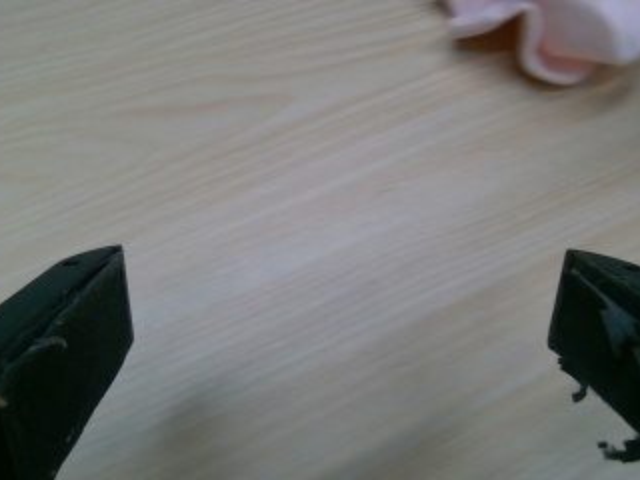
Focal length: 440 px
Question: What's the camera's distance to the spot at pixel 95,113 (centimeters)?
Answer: ~17.0 centimeters

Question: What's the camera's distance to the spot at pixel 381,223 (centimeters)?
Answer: ~14.7 centimeters

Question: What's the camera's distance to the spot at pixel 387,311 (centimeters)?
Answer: ~13.0 centimeters

